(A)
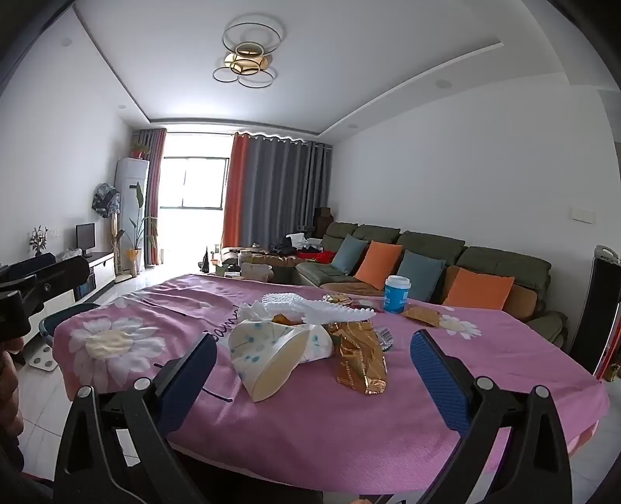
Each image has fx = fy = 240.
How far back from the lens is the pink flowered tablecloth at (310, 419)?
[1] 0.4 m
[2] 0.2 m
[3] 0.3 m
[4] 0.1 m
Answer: 2
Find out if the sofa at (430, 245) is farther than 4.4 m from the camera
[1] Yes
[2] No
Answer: 2
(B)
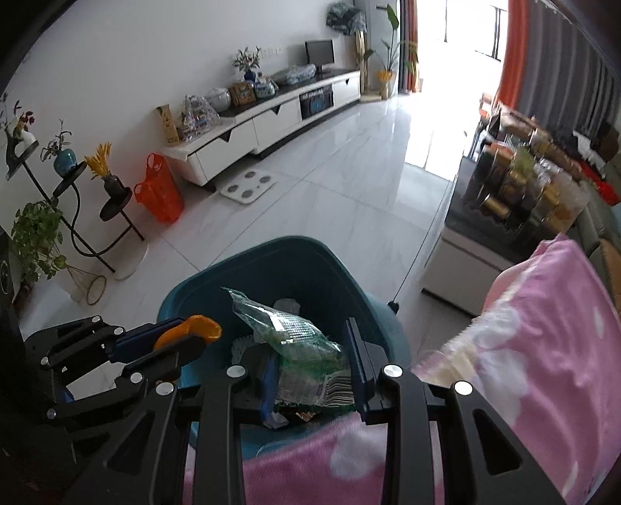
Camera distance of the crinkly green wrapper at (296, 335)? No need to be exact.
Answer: 0.1 m
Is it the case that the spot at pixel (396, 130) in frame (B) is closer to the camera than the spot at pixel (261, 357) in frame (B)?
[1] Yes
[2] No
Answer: 2
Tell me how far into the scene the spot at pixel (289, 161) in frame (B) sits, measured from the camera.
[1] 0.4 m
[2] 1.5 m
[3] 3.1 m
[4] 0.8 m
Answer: 2
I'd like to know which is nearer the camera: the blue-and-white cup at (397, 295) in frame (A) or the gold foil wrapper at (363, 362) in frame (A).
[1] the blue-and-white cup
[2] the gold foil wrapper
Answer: 2
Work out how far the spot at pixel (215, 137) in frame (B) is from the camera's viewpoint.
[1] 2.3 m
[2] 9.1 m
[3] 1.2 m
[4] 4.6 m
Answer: 3
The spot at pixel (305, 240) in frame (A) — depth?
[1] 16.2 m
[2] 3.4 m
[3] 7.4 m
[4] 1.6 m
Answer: 2
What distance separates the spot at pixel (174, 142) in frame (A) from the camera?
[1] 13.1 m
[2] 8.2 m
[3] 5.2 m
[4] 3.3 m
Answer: 4
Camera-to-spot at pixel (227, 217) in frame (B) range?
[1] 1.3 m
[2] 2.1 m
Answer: 1
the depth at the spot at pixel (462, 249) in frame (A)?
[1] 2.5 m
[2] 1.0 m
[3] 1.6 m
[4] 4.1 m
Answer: 3
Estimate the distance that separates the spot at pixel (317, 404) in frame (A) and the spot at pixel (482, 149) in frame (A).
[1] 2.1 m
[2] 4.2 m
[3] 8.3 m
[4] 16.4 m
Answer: 1
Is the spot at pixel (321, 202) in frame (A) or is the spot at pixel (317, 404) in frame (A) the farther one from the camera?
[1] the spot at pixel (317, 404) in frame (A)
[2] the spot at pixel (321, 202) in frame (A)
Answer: 2
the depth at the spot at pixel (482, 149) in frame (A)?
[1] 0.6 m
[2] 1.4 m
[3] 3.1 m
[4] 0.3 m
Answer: 2
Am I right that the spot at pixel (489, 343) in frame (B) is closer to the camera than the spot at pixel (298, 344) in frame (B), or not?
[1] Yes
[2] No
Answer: 2
